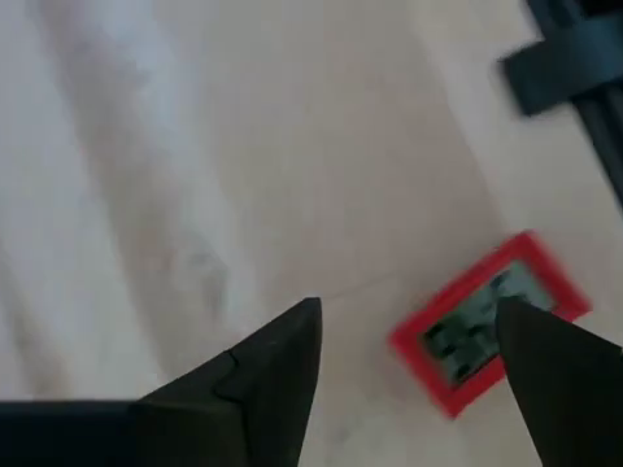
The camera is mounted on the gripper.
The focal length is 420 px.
end effector tip to the red clock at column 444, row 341 distance:
0.04 meters
